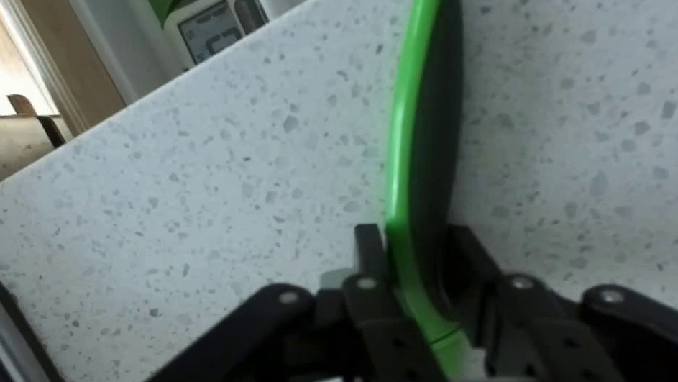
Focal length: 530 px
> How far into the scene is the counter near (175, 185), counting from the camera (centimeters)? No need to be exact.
18 cm.
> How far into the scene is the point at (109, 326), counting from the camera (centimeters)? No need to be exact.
20 cm.
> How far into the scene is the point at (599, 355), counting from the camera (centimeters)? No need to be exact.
10 cm.
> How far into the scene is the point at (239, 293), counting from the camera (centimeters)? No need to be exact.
19 cm.
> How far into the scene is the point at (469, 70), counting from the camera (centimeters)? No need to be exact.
16 cm.
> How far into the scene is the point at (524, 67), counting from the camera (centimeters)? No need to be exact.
16 cm.
